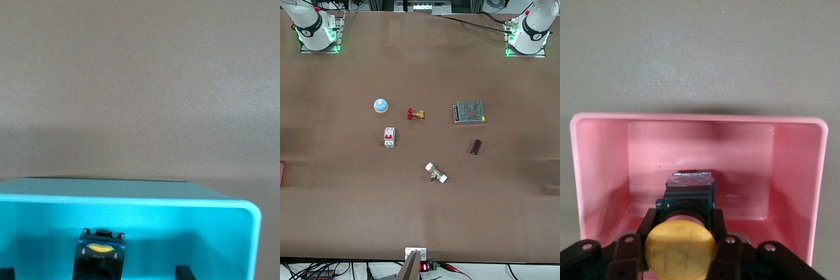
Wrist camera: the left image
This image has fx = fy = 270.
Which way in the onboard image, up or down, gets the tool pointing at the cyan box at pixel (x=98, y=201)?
up
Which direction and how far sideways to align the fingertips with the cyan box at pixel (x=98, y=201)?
right: 0.4 cm
